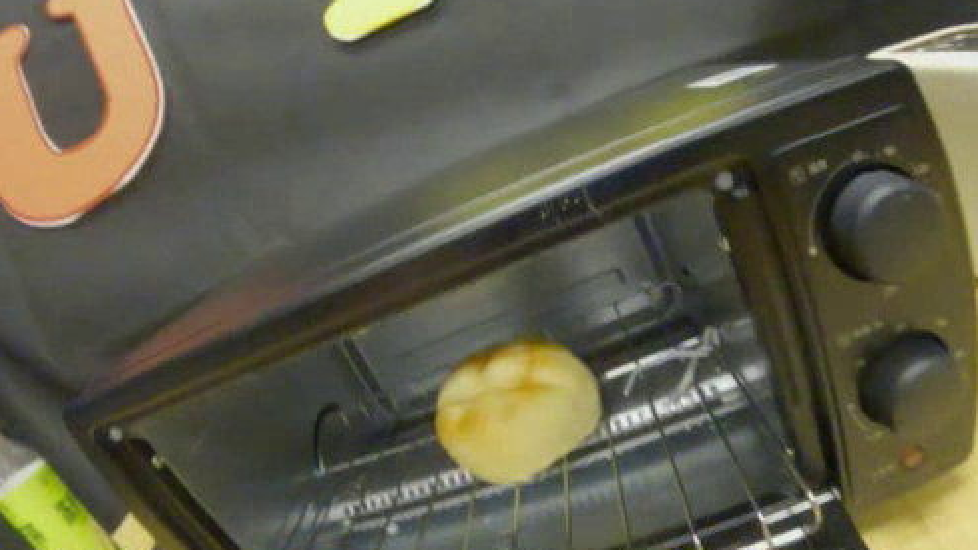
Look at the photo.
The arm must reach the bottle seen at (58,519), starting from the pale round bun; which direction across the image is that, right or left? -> Left
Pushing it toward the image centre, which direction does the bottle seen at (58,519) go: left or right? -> Right
